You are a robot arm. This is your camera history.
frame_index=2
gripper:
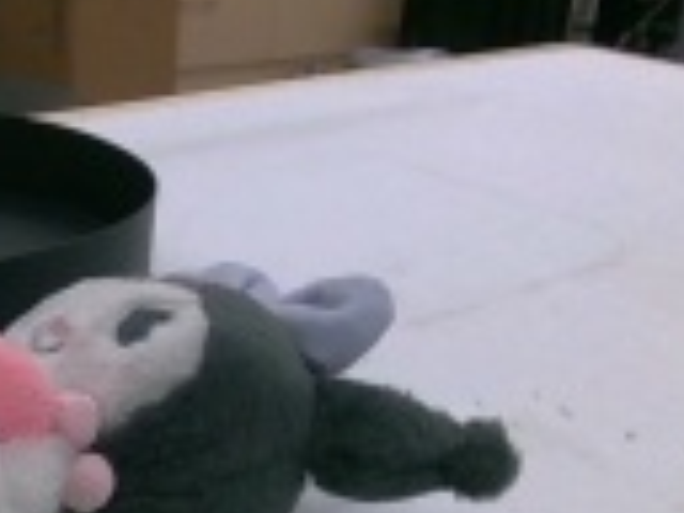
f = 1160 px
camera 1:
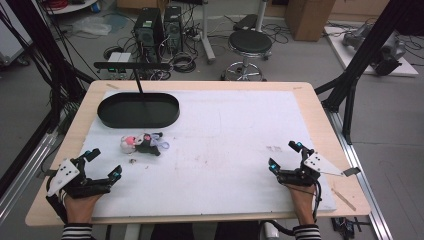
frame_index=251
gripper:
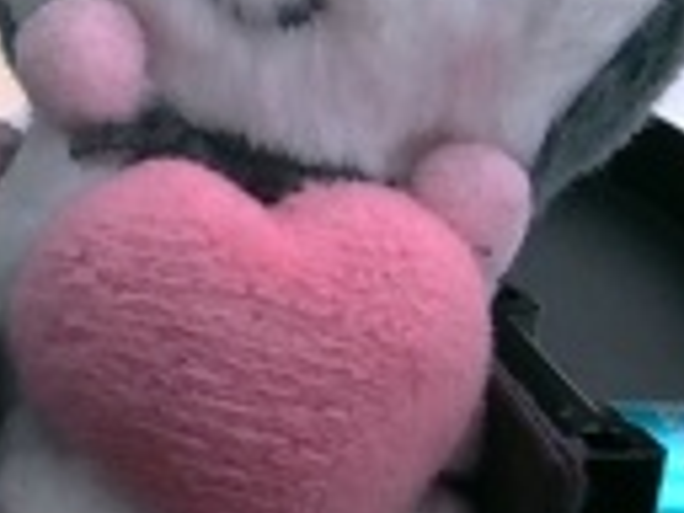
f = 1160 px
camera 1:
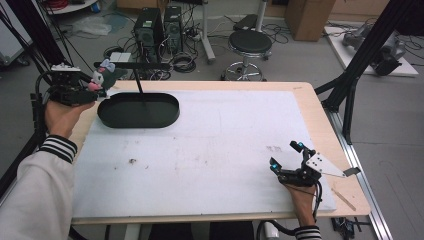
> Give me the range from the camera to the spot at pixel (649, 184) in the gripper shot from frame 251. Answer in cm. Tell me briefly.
About 37.0 centimeters from the camera.
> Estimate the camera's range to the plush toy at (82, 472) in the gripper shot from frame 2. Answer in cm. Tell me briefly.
Looks like 17.9 centimeters.
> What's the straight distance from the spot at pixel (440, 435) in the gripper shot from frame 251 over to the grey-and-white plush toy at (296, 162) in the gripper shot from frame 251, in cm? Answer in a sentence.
I'd say 2.3 centimeters.
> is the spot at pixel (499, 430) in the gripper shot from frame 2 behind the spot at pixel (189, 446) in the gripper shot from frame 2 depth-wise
Yes.
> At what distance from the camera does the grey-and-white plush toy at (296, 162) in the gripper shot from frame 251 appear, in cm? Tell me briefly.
8.9 centimeters or so.
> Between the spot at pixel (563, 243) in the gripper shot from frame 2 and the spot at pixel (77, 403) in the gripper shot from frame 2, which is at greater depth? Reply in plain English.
Farther: the spot at pixel (563, 243) in the gripper shot from frame 2
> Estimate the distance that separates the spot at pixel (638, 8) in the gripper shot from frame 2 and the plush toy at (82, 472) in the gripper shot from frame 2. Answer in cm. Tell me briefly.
Around 380.8 centimeters.
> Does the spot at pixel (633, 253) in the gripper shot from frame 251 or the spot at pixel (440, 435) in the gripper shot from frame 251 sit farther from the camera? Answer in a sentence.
The spot at pixel (633, 253) in the gripper shot from frame 251 sits farther back.
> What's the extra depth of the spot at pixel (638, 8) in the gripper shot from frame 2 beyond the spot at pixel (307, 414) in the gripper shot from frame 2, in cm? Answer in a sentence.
That's about 358.8 centimeters.
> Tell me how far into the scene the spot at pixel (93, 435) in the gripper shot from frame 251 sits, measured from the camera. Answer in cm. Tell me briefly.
Depth: 8.0 centimeters.
